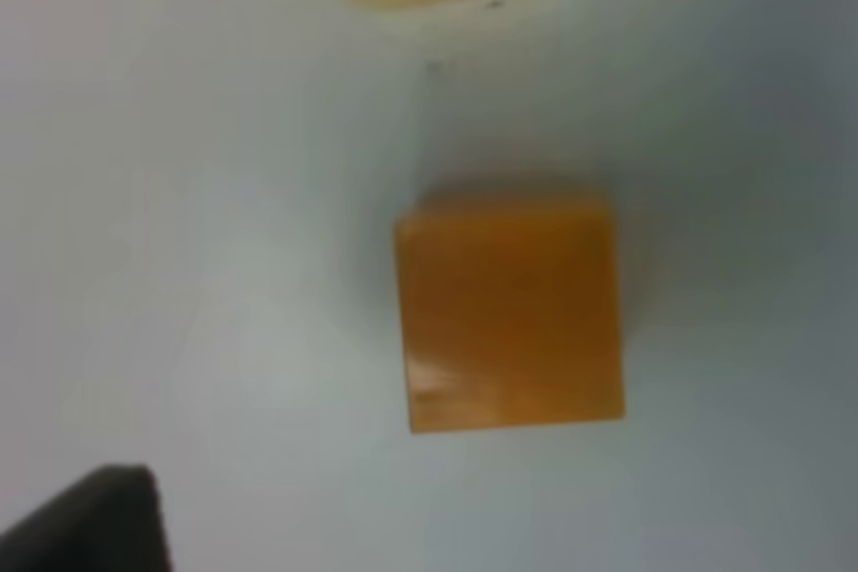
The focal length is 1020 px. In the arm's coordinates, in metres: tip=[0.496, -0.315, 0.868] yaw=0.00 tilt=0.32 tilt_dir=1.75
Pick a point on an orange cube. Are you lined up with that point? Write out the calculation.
Orange cube: pixel (507, 280)
Spot straight below the gripper: (561, 381)
Error right in the picture ≈ -0.010 m
Error up in the picture ≈ 0.019 m
Picture right, in the arm's axes = (cos(yaw), sin(yaw)) = (cos(0.00), sin(0.00)) = (1.000, 0.000)
Picture up, in the arm's axes = (-sin(yaw), cos(yaw)) = (0.000, 1.000)
Move = error right × picture right + error up × picture up = -0.010 × (1.000, 0.000) + 0.019 × (0.000, 1.000) = (-0.010, 0.019) m
Goal = tip + move = (0.496, -0.315) + (-0.010, 0.019) = (0.486, -0.296) m
Length of the move = √((-0.010)² + 0.019²) = 0.021 m
Lined up (within 0.02 m)? 0.021 ≥ 0.02, so no
